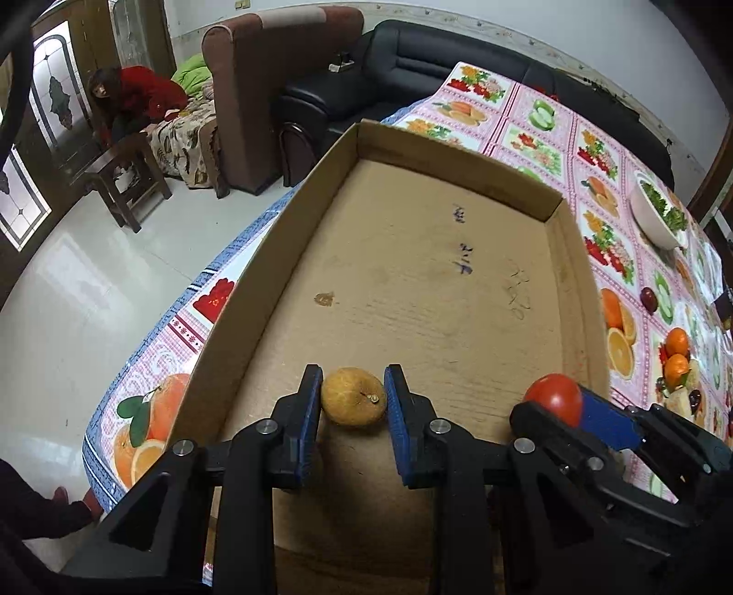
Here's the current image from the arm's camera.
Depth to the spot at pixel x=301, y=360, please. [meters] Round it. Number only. 0.15
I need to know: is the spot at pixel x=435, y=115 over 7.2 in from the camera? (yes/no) yes
